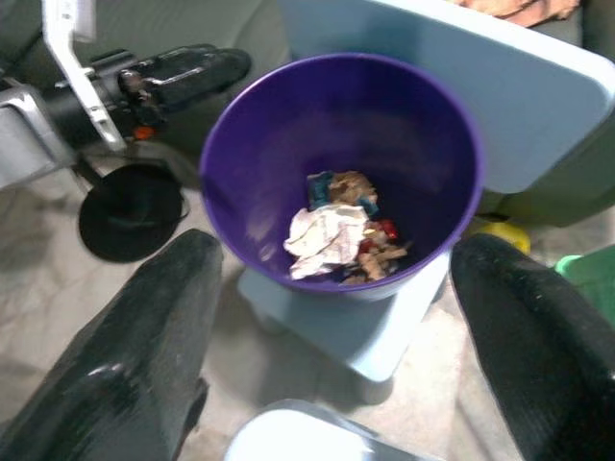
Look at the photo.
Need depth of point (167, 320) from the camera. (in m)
0.065

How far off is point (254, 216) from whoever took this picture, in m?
0.510

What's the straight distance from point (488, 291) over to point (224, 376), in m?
0.874

